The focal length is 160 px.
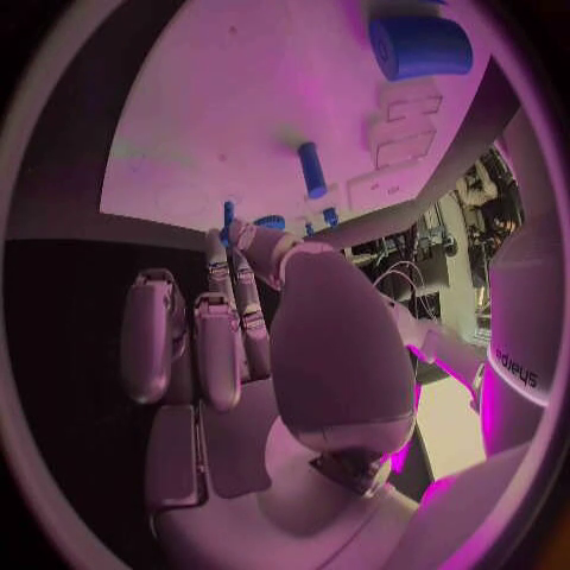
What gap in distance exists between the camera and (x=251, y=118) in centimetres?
9.1

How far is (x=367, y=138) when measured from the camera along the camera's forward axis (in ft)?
0.398

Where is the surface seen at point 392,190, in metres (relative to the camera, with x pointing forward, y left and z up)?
(0.220, -0.195, 0.132)

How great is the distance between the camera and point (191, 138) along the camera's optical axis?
0.090 m

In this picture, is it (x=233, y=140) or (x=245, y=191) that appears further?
(x=245, y=191)

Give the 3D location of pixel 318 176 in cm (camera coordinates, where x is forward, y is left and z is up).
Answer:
(11.2, -3.0, 6.8)

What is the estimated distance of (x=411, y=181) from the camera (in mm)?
197

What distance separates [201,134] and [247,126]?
0.035m

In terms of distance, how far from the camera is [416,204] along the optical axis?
312mm

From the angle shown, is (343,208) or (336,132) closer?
(336,132)

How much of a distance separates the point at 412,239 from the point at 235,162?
0.847m

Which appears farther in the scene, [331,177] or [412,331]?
[412,331]

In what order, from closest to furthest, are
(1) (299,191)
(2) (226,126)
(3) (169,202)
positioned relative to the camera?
(2) (226,126) < (3) (169,202) < (1) (299,191)

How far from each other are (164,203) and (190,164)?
0.063 meters

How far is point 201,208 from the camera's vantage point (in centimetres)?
18.1

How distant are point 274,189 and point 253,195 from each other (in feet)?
0.091

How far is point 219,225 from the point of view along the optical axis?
0.234 meters

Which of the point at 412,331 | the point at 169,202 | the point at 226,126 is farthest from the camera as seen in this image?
the point at 412,331

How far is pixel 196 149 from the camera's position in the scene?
0.331ft

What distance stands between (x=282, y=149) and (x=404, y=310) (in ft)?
1.423

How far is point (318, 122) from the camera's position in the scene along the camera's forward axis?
10.5 cm

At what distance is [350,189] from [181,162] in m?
0.218

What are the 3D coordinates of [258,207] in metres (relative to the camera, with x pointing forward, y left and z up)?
(0.220, 0.033, 0.091)
